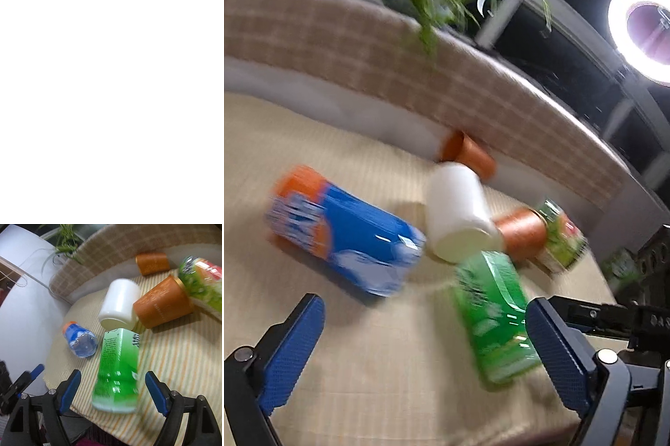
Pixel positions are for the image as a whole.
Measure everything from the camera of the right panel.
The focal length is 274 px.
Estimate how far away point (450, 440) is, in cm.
16.9
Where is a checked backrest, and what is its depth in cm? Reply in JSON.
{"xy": [376, 46], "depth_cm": 32.9}
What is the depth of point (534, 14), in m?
0.856
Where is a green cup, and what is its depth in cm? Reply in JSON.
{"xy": [492, 312], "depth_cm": 22.6}
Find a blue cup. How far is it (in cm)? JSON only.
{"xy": [342, 236], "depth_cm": 19.9}
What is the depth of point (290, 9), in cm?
26.3
